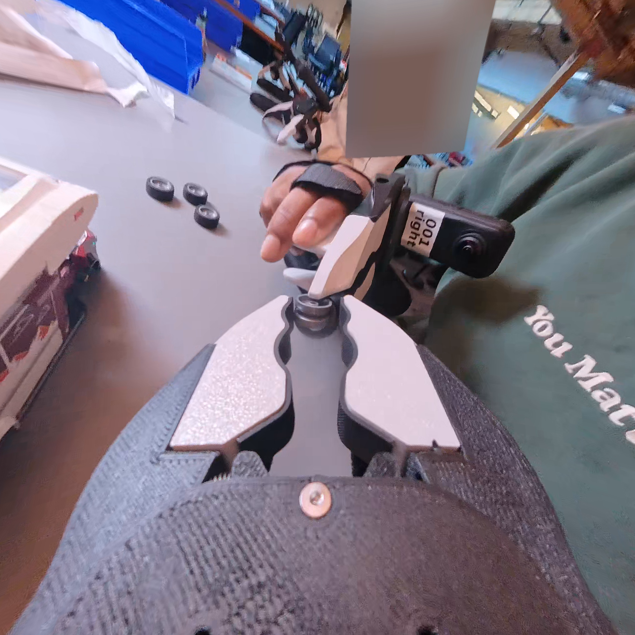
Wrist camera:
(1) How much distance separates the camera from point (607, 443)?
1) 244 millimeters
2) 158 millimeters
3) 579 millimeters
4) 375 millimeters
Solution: 2) 158 millimeters
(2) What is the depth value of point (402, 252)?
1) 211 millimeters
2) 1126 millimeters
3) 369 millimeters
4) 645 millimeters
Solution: 3) 369 millimeters
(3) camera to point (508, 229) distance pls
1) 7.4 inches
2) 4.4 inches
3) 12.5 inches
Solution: 1) 7.4 inches
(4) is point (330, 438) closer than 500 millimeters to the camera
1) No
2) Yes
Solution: 2) Yes
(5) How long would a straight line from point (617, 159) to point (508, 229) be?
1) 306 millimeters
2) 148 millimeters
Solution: 2) 148 millimeters
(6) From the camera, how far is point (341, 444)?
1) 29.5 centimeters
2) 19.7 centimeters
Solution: 2) 19.7 centimeters
